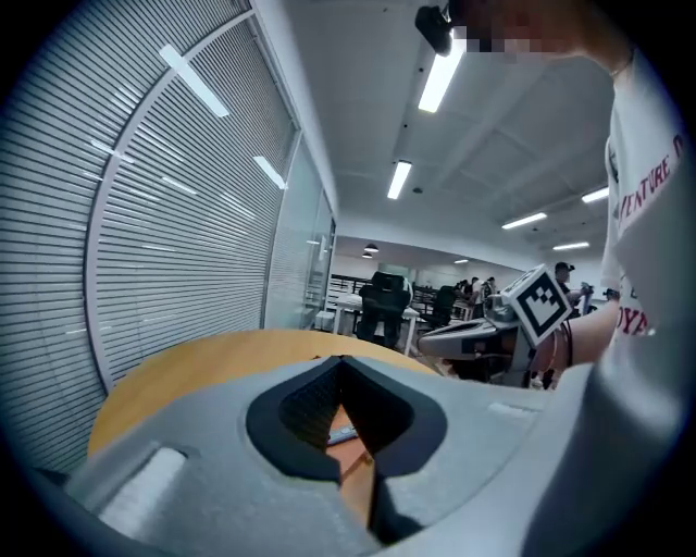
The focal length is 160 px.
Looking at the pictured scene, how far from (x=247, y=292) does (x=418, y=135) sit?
11.032ft

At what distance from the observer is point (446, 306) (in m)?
3.036

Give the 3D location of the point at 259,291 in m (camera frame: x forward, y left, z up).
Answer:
(1.160, 0.662, -0.107)

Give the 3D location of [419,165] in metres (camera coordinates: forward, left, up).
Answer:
(2.928, -1.533, 2.353)

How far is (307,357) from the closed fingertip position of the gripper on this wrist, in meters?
0.554

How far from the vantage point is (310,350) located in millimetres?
639

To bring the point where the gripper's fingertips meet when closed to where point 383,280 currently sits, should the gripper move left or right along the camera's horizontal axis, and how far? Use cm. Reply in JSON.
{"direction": "right", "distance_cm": 36.5}

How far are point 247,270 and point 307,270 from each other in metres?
1.335

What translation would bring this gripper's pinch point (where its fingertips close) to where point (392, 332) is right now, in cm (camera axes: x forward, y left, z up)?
(159.9, -48.7, -55.3)

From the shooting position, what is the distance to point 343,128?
2.219m

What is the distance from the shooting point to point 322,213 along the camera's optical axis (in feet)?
8.792

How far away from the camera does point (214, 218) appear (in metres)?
0.650

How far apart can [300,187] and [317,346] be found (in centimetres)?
157.9

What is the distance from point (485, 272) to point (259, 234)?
6.354 meters

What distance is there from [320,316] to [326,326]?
0.229 metres

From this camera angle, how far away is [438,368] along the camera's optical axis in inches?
75.37

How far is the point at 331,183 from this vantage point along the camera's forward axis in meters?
2.777

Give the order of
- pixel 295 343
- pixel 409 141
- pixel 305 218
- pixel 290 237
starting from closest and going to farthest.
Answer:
pixel 295 343 < pixel 290 237 < pixel 305 218 < pixel 409 141

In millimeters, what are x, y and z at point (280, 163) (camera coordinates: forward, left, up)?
(1098, 526, 896)

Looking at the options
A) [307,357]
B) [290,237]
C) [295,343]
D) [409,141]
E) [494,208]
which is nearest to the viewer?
[307,357]

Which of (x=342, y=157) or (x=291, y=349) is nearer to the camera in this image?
(x=291, y=349)

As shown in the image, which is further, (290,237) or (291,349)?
(290,237)

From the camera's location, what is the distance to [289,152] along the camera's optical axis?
1.197m

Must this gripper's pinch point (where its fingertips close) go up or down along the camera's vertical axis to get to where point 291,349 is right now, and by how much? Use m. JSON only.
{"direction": "down", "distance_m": 0.244}

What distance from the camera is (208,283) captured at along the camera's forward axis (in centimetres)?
67.5

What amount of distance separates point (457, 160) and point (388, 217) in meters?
2.159

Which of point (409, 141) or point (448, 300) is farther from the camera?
point (448, 300)
